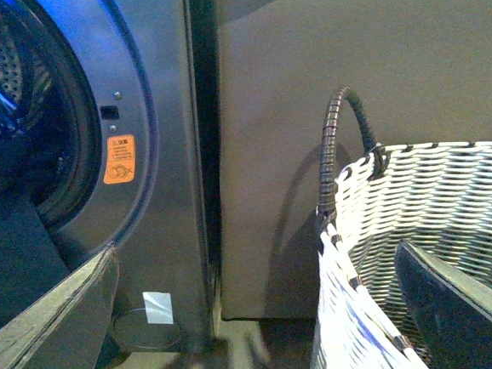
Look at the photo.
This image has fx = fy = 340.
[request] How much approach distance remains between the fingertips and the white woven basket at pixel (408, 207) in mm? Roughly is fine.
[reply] about 265 millimetres
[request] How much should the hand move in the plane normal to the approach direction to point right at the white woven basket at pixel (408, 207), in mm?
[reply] 222 millimetres right, then 171 millimetres down
